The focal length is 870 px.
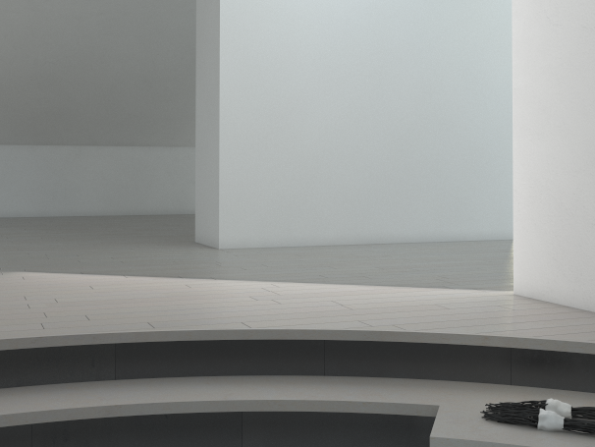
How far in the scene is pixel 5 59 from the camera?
9606 millimetres

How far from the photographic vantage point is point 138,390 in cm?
312

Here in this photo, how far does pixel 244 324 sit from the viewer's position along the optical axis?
3.44 metres

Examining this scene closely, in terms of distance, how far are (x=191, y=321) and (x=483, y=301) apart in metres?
1.39

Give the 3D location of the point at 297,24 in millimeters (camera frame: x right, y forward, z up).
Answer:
(-4, 6772, 1574)

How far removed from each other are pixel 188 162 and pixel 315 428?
29.5 feet

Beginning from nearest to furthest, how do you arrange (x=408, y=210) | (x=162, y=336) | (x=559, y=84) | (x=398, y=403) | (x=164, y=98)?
1. (x=398, y=403)
2. (x=162, y=336)
3. (x=559, y=84)
4. (x=408, y=210)
5. (x=164, y=98)

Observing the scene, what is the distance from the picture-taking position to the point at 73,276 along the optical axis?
16.2 feet

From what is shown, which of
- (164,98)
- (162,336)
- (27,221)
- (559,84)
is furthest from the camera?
(164,98)

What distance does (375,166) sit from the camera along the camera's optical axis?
7093 millimetres

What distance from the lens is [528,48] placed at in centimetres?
409

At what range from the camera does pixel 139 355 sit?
129 inches

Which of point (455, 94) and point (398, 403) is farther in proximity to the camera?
point (455, 94)

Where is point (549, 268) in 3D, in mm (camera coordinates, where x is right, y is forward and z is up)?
(1151, 4017, -204)

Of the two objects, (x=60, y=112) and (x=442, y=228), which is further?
(x=60, y=112)

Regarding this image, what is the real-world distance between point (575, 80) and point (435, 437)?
1909 millimetres

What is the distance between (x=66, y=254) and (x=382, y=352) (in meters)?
3.47

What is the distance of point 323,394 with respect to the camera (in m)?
3.07

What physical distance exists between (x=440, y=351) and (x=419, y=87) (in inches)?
168

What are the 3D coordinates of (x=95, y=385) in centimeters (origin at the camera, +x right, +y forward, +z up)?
(-72, 319, -58)

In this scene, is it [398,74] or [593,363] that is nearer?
[593,363]

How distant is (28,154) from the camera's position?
1097cm

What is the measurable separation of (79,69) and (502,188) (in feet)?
17.0
